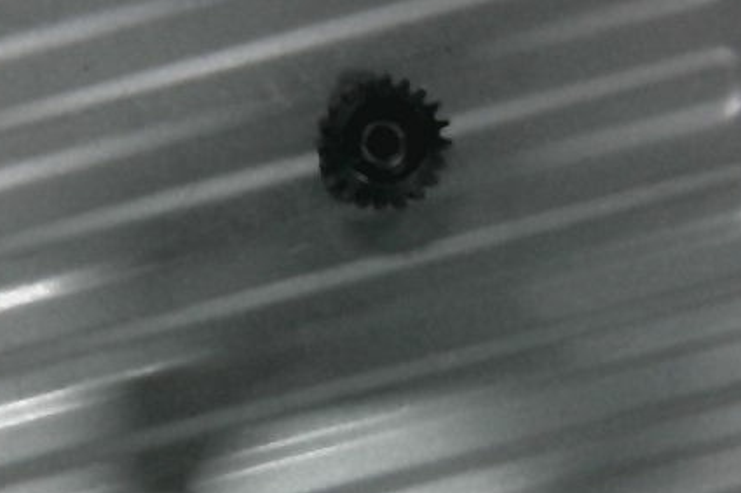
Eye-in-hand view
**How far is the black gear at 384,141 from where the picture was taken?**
129 mm

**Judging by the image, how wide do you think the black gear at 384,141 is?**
20 mm

